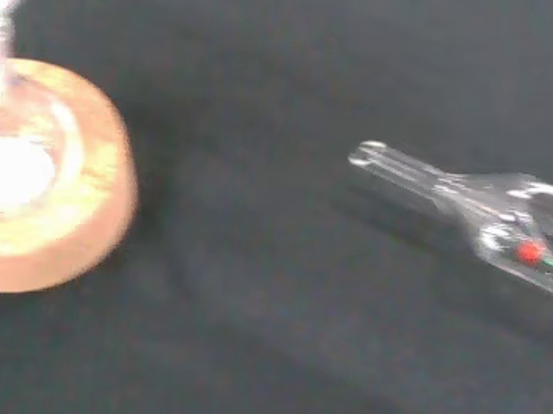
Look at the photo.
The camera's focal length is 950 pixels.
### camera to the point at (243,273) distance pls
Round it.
35 cm

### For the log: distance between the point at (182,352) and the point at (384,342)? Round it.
7 cm

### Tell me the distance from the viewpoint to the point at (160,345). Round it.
33 cm

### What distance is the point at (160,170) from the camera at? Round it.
37 cm

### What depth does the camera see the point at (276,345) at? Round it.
34 cm

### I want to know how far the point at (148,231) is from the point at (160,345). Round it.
4 cm

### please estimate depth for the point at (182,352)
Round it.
33 cm

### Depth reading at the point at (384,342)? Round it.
34 cm

